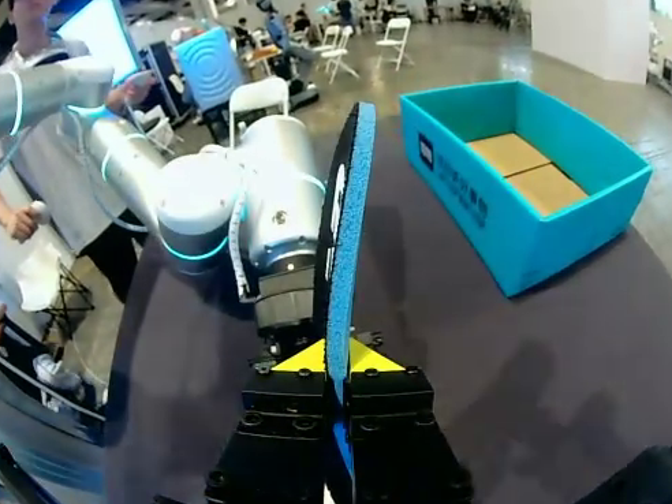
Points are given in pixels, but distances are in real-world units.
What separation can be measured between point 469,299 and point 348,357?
28.9 centimetres

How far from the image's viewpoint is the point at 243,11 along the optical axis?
4.553 metres

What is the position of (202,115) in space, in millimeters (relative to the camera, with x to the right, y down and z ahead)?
(-1567, -1569, 2823)

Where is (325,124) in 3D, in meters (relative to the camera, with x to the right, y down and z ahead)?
(-0.102, -1.222, 2.582)

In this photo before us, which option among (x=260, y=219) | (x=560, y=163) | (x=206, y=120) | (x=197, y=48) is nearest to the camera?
(x=260, y=219)

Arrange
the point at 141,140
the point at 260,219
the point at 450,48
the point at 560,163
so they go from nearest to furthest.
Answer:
the point at 260,219, the point at 141,140, the point at 560,163, the point at 450,48

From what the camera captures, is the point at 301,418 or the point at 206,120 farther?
the point at 206,120

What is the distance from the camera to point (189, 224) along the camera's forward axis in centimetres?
28.1

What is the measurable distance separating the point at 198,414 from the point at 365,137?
384mm

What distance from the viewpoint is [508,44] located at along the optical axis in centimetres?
394.4

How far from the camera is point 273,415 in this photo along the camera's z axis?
75 millimetres

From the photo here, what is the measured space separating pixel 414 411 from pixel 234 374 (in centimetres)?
32.7

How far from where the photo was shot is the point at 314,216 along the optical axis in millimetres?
293

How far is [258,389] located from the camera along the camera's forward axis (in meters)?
0.082

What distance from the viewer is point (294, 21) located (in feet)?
16.455

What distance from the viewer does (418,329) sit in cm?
32.9

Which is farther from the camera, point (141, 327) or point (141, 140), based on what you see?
point (141, 327)

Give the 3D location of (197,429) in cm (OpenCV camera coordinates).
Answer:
(-18.0, 23.4, 29.1)

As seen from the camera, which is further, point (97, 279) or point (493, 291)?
point (97, 279)

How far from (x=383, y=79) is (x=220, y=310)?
372.3 cm

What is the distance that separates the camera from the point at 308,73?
3.253 m

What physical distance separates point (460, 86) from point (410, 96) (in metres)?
0.114

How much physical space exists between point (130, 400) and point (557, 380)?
59.4 cm
